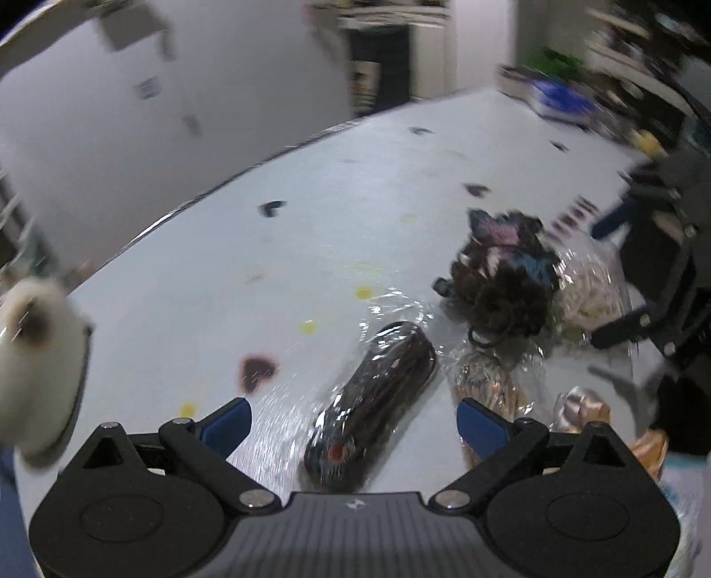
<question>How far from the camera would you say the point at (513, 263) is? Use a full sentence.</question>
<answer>The camera is separated from the point at (513, 263) by 18.6 centimetres.</answer>
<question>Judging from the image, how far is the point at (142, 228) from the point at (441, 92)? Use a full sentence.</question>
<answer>In the real scene, the point at (142, 228) and the point at (441, 92) are separated by 204.0 centimetres, point to point.</answer>
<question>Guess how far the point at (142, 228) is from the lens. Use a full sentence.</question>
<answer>In camera coordinates, the point at (142, 228) has a depth of 85.0 centimetres.</answer>
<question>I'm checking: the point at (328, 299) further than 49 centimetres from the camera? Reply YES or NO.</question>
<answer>NO</answer>
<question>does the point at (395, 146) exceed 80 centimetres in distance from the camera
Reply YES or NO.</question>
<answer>NO</answer>
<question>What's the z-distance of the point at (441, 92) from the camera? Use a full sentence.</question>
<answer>The distance between the camera and the point at (441, 92) comes out to 180.7 centimetres.</answer>
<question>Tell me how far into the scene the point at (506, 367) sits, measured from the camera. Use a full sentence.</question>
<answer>The image puts the point at (506, 367) at a depth of 21.1 centimetres.</answer>
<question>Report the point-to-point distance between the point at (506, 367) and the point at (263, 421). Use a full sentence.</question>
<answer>The direct distance between the point at (506, 367) and the point at (263, 421) works out to 16.9 centimetres.</answer>
